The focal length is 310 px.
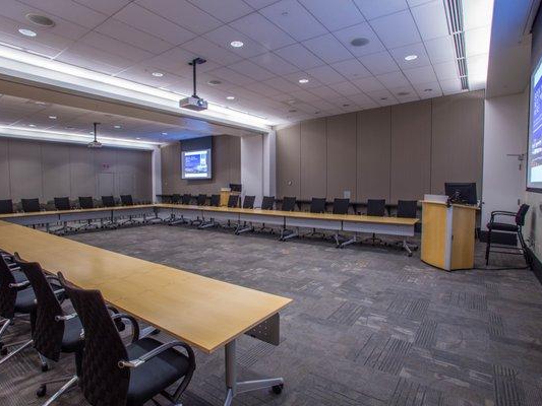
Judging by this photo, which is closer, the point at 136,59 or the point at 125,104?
the point at 136,59

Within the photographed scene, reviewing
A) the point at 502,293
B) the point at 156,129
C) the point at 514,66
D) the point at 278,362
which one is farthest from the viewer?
the point at 156,129

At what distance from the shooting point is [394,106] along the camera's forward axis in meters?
8.08

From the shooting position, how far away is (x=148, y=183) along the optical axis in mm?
15086

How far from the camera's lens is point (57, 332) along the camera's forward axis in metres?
1.76

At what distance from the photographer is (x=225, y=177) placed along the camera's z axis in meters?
12.1

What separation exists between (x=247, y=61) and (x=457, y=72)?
12.6 ft

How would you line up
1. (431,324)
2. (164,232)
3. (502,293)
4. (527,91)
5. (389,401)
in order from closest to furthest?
(389,401) → (431,324) → (502,293) → (527,91) → (164,232)

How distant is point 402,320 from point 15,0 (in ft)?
17.0

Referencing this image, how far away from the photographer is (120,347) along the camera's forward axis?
1313 millimetres

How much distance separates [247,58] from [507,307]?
471cm

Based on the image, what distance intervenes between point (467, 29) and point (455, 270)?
11.0ft

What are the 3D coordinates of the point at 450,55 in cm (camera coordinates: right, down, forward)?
(282, -232, 482)

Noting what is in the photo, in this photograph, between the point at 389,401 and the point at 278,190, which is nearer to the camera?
the point at 389,401

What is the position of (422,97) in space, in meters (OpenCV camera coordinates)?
(3.64, -2.53, 7.38)

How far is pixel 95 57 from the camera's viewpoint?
4744 mm

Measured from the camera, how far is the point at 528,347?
252cm

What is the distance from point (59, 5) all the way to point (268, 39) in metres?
2.42

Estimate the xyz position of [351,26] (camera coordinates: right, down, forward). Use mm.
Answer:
(1008, -2215, 3855)

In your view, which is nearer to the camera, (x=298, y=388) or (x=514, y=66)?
(x=298, y=388)

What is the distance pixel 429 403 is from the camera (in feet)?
6.28

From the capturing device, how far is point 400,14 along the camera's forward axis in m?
3.62

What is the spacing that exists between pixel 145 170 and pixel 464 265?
13.9m
